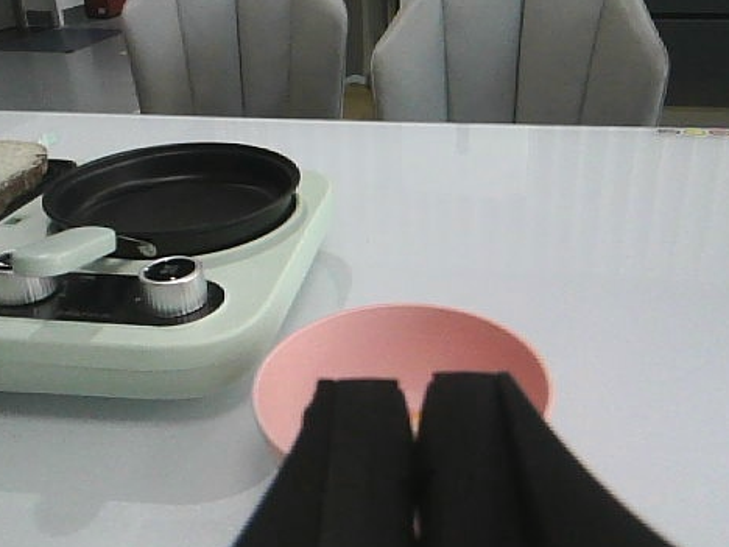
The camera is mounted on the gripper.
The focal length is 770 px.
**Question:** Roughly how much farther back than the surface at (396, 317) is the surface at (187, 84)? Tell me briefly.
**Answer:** Around 1.368 m, I think.

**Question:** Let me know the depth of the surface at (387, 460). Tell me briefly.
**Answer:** Estimated at 0.095 m.

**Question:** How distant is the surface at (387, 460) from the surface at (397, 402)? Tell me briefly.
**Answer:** Approximately 0.014 m.

